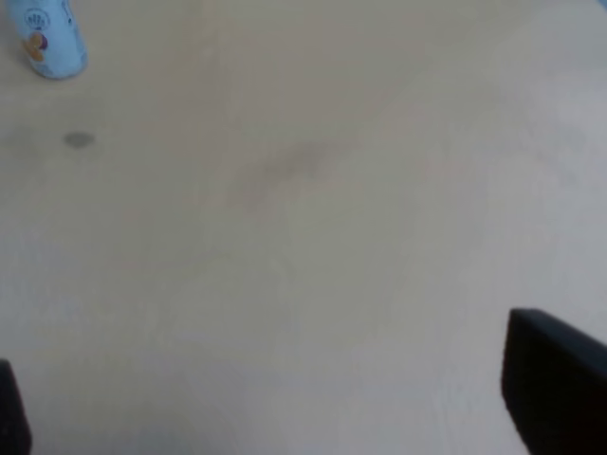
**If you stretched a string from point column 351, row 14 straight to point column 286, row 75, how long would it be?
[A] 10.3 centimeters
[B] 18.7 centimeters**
[A] 10.3 centimeters

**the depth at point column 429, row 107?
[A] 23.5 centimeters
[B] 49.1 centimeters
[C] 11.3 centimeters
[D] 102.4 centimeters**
[B] 49.1 centimeters

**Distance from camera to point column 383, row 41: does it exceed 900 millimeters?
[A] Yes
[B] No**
[B] No

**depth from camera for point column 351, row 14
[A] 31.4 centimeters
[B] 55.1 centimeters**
[B] 55.1 centimeters

